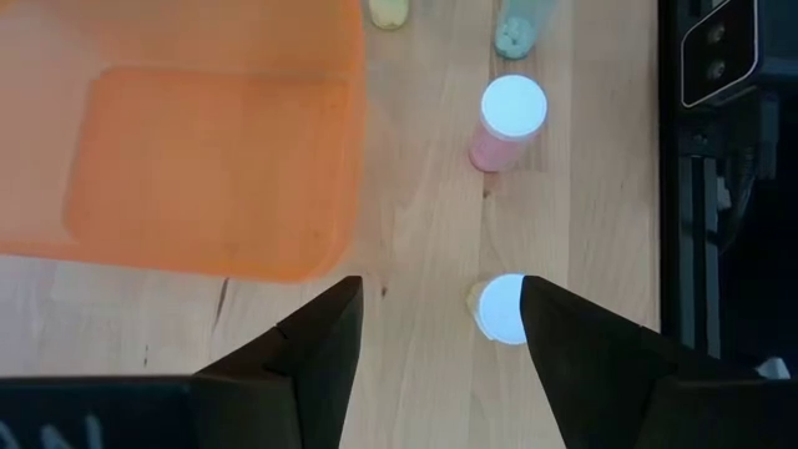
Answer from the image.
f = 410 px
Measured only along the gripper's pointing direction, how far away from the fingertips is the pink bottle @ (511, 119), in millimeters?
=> 73 mm
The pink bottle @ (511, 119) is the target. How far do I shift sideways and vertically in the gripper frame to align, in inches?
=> right: 1.3 in, up: 1.6 in
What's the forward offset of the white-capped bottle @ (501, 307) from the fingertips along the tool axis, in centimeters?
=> 3.7 cm
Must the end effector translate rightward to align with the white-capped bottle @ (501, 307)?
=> yes
